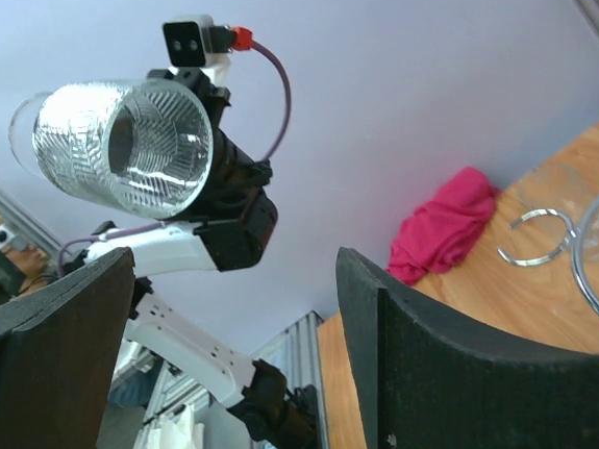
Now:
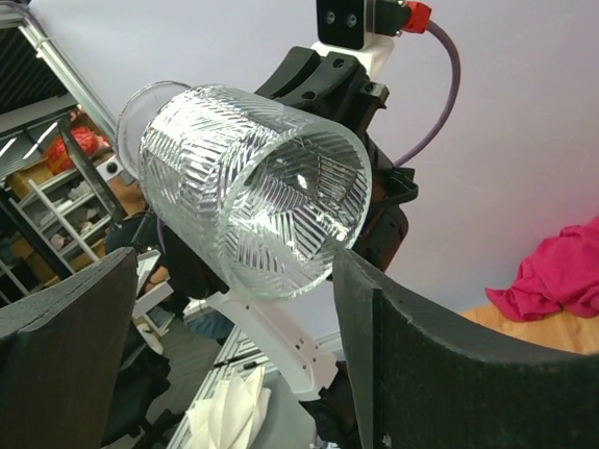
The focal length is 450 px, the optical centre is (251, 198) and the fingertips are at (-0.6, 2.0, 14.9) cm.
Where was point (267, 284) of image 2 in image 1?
[155, 208]
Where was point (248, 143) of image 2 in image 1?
[116, 100]
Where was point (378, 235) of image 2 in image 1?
[253, 219]
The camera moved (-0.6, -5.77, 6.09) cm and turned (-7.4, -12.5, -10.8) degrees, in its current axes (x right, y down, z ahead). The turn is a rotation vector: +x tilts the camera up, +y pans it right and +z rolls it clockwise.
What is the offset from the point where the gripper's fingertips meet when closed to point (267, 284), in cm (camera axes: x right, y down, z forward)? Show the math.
In image 1: (155, 208)
Lens distortion: small
Without the rotation = (155, 208) rotated by (7.4, 12.5, 10.8) degrees = (259, 141)
Shift in y = 141 − 284 = -143 px
Pixels from centre = 141 − 198 = -57 px
Depth = (focal length × move down − pixels from centre × move ahead) / shift = (450 × (-5.77) − (-57) × 6.09) / (-143) = (-2596.5 − (-347.13)) / (-143) = -2249.37 / (-143) = 15.7 cm
Right of the camera = (x − centre x) × depth / focal length = (267 − 251) × 15.7 / 450 = 0.6 cm
Down from the camera = (y − centre y) × depth / focal length = (284 − 198) × 15.7 / 450 = 3.0 cm
From the fingertips = (right, down, depth) − fingertips = (0.6, 3.0, 15.7) − (-0.6, 2.0, 14.9) = (1.2, 1.0, 0.8) cm
Between the fingers? maybe
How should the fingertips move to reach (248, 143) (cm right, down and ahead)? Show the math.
In image 1: (116, 100)
Lens distortion: small
Without the rotation = (116, 100) rotated by (7.4, 12.5, 10.8) degrees = (240, 27)
Shift in y = 27 − 143 = -116 px
Pixels from centre = 27 − 198 = -171 px
Depth = (focal length × move down − pixels from centre × move ahead) / shift = (450 × (-5.77) − (-171) × 6.09) / (-116) = (-2596.5 − (-1041.39)) / (-116) = -1555.11 / (-116) = 13.4 cm
Right of the camera = (x − centre x) × depth / focal length = (248 − 251) × 13.4 / 450 = -0.1 cm
Down from the camera = (y − centre y) × depth / focal length = (143 − 198) × 13.4 / 450 = -1.6 cm
From the fingertips = (right, down, depth) − fingertips = (-0.1, -1.6, 13.4) − (-0.6, 2.0, 14.9) = (0.5, -3.6, -1.5) cm
Between the fingers? no
